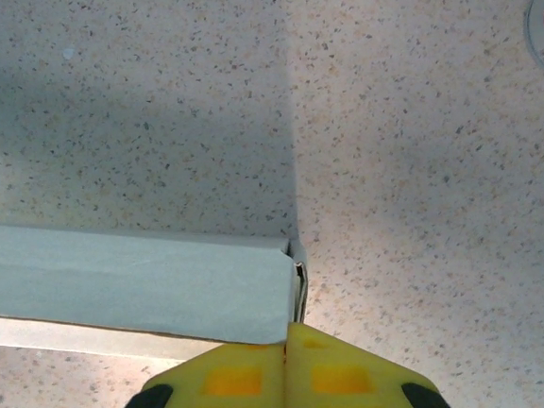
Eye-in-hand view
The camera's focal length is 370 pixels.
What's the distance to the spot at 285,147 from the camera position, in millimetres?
The spot at 285,147 sits about 230 mm away.
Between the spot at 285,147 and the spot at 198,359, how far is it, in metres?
The distance is about 0.172 m.
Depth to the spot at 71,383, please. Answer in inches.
That's 9.0 in.
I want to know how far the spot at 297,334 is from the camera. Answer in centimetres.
I'd estimate 8.2 cm.
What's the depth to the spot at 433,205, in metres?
Somewhere near 0.222 m.
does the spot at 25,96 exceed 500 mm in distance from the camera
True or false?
False
